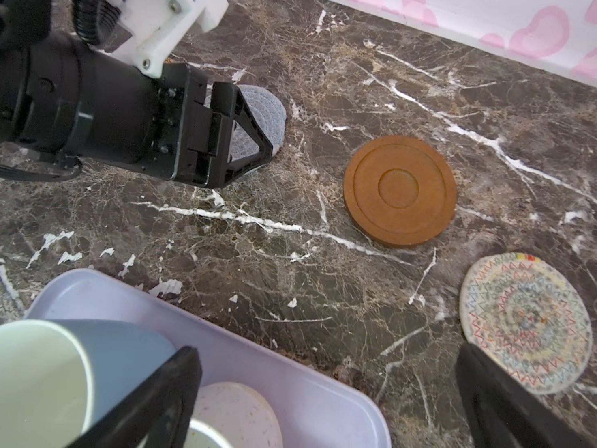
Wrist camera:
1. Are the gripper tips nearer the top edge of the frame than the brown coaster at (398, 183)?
No.
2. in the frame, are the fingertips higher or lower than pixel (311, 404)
Higher.
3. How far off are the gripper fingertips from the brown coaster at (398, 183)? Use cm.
About 20.2 cm.
